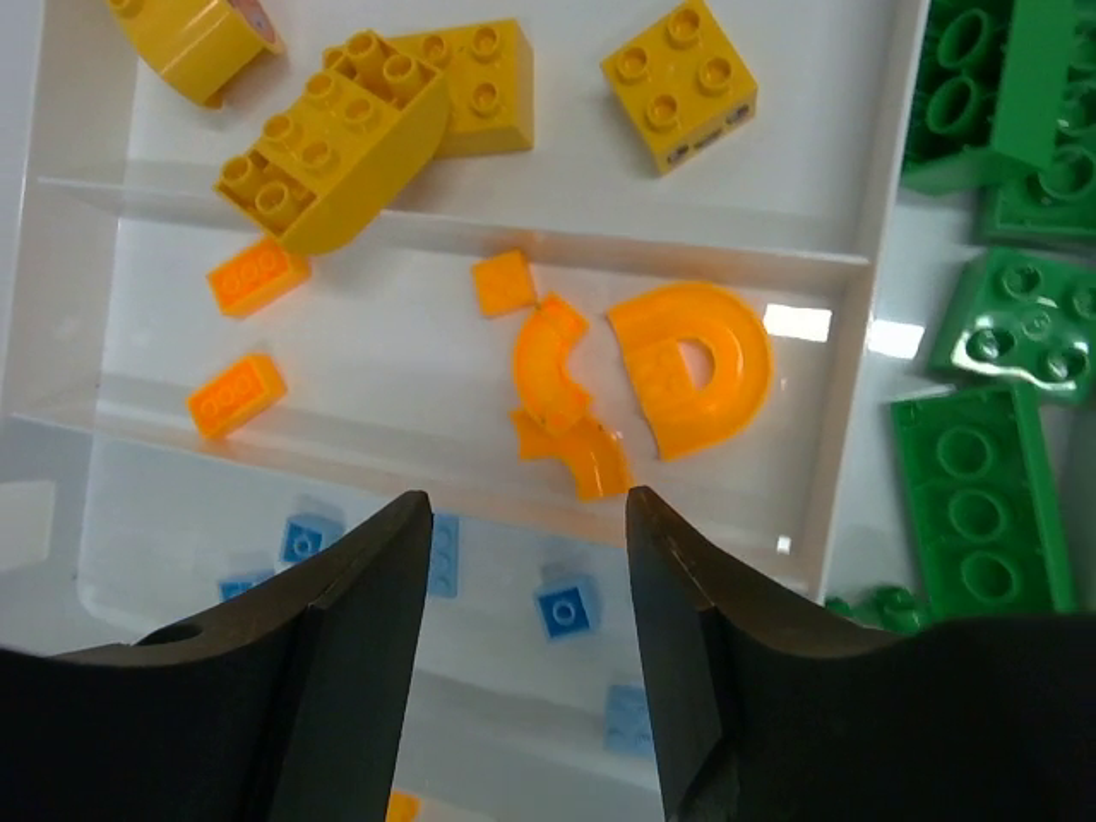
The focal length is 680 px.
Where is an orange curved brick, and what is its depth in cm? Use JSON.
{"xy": [690, 418], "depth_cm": 19.1}
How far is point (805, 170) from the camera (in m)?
0.191
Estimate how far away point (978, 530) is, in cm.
17.0
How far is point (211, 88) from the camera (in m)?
0.217
